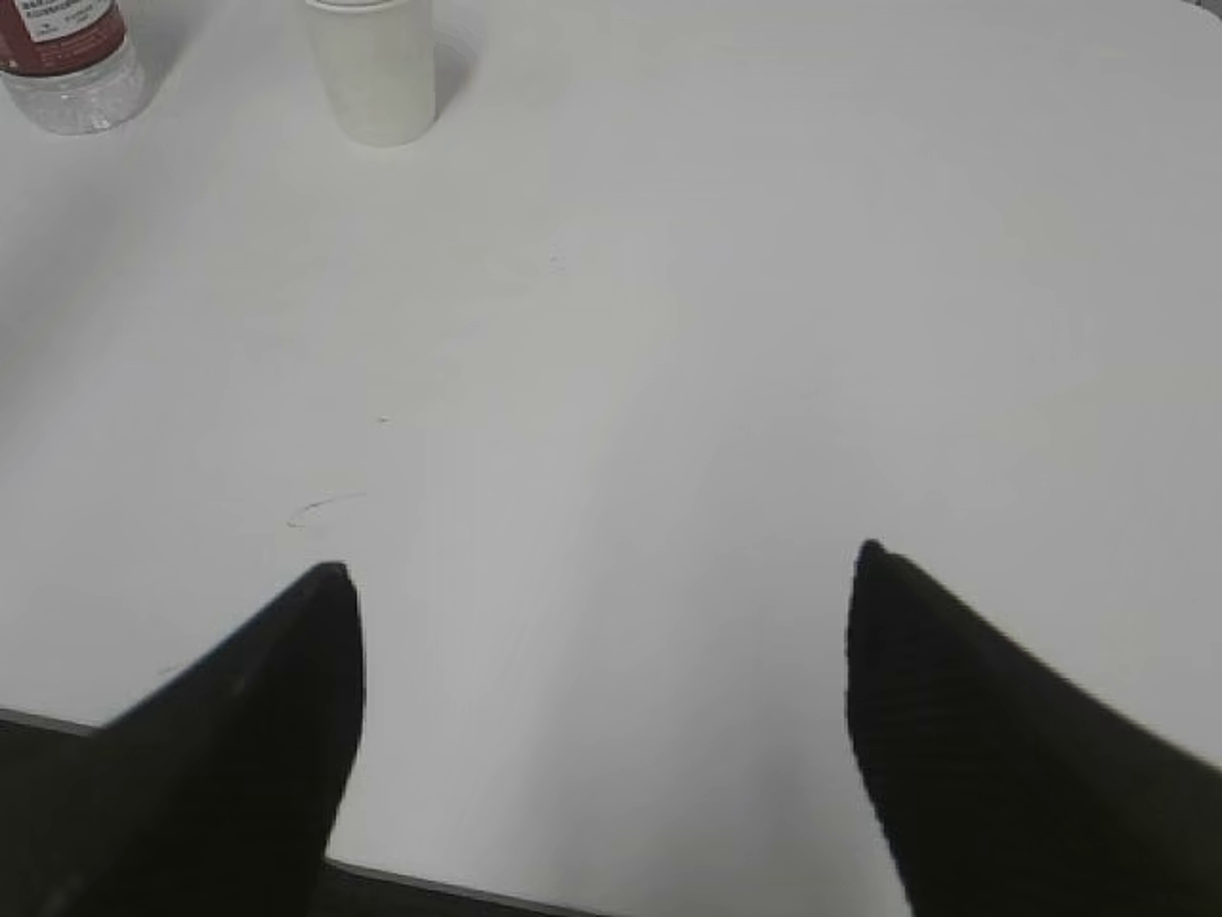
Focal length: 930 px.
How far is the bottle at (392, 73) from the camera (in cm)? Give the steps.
True span ≈ 5.5 cm
Edge pixels: (319, 73), (434, 73)
Apparent span = 434 - 319 = 115 px
Depth = focal length × true span / apparent span = 930 × 5.5 / 115 = 44.5 cm
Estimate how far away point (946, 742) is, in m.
0.092
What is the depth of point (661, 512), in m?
0.374
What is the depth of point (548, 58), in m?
0.548
